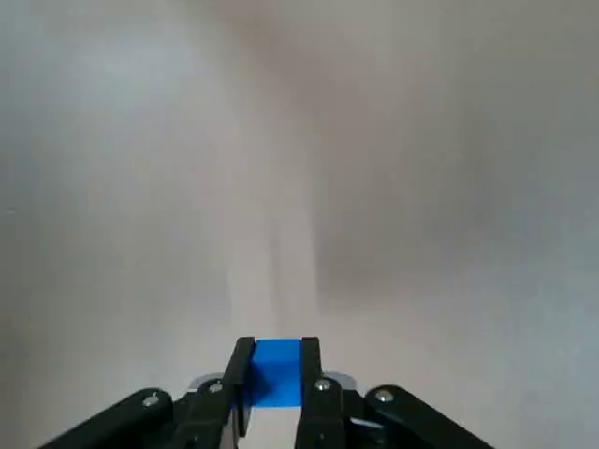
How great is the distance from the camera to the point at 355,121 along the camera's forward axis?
222mm

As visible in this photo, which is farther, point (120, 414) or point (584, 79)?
point (584, 79)

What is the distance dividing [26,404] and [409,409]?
236 mm

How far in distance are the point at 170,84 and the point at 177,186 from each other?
0.07 metres

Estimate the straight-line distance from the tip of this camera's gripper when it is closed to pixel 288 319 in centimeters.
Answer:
5.9

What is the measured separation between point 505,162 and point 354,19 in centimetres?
12.8

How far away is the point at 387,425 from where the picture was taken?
9.5 cm

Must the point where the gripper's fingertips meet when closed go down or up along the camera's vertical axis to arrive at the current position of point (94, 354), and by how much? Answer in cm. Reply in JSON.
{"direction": "down", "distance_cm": 2.3}

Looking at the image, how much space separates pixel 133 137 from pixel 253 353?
162 mm

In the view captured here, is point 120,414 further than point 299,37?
No

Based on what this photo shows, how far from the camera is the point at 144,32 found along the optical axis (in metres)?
0.23

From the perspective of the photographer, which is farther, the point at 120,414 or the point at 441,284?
the point at 441,284

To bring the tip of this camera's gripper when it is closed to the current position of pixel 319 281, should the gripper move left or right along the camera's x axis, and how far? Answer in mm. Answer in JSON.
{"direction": "right", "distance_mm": 20}

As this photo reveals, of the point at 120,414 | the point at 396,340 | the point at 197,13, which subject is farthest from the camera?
the point at 197,13

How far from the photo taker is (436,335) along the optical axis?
0.21 metres

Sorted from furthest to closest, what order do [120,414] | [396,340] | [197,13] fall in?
[197,13], [396,340], [120,414]

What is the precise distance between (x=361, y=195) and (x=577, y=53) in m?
0.16

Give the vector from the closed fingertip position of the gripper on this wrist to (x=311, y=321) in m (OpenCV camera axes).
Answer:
(0.015, 0.002, 0.058)

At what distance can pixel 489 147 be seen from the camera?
216mm

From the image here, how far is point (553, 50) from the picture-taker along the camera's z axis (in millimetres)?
218

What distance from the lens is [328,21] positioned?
0.23m

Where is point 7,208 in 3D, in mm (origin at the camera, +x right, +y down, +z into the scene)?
(-186, -11, 227)

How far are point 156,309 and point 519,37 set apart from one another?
0.28 meters

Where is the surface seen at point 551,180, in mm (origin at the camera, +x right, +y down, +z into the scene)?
(149, -27, 213)

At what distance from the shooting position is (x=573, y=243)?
0.688 ft

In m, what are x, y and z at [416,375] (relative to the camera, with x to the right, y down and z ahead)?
(0.067, 0.087, 0.209)

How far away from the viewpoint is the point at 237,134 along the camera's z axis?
0.22 m
